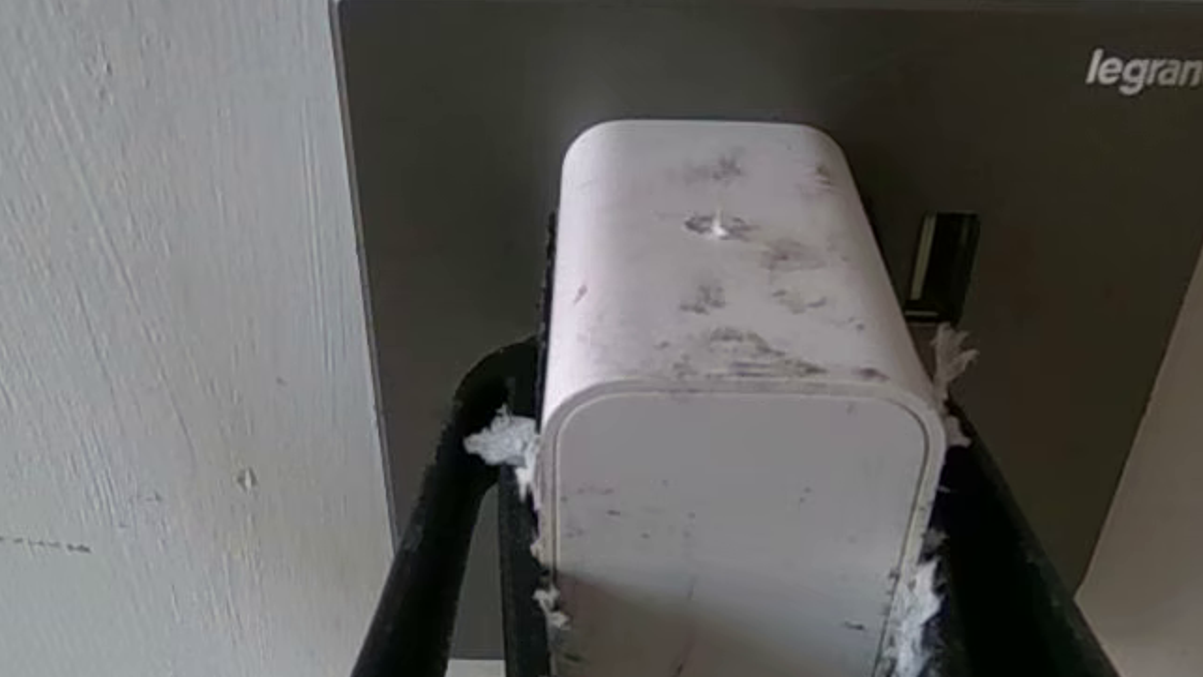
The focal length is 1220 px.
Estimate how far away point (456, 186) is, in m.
0.120
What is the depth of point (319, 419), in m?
0.150
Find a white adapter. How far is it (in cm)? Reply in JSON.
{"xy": [735, 479], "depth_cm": 9.3}
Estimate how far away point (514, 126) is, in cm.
11.6
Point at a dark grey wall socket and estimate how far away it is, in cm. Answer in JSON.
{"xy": [1027, 107], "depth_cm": 11.5}
